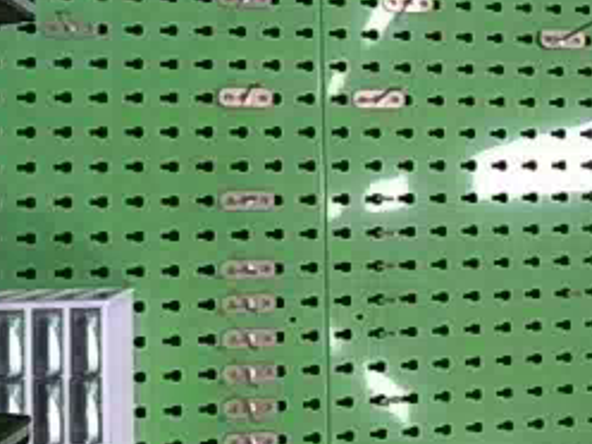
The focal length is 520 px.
(1) What distance separates the surface at x=366, y=395 from the surface at x=373, y=194? (in cm)
Solution: 29.8 cm
(2) Under 100 cm from the camera, the surface at x=256, y=182? Yes or no?
Solution: yes
(3) From where this photo was taken, how far away is the surface at x=430, y=385? (in cm)
Solution: 77.9 cm
(4) I'm wondering how far the surface at x=249, y=220 is from the surface at x=158, y=5. (in cm)
Solution: 34.0 cm
(5) Checking: how far is the surface at x=373, y=194 from my camera right now? (in cm)
Solution: 77.8 cm
(6) distance camera the surface at x=249, y=220
(in cm)
Solution: 74.8 cm
